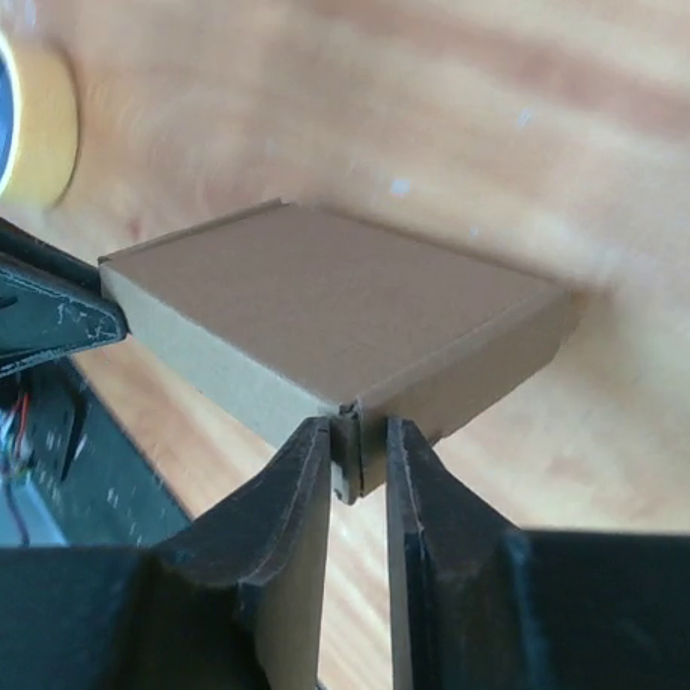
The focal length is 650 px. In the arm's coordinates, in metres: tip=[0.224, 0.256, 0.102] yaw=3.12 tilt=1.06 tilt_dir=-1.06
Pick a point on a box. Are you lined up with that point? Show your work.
Box: at (311, 312)
Where the gripper would land if it went straight down: (521, 405)
Gap right in the picture ≈ -0.022 m
Gap up in the picture ≈ 0.030 m
Picture right, in the arm's axes = (cos(yaw), sin(yaw)) = (cos(3.12), sin(3.12)) = (-1.000, 0.022)
Picture up, in the arm's axes = (-sin(yaw), cos(yaw)) = (-0.022, -1.000)
Move = gap right × picture right + gap up × picture up = -0.022 × (-1.000, 0.022) + 0.030 × (-0.022, -1.000) = (0.021, -0.030) m
Target = tip + move = (0.224, 0.256) + (0.021, -0.030) = (0.245, 0.226) m
Length of the move = √(0.021² + (-0.030)²) = 0.037 m
Lined up (within 0.02 m)? 0.037 ≥ 0.02, so no
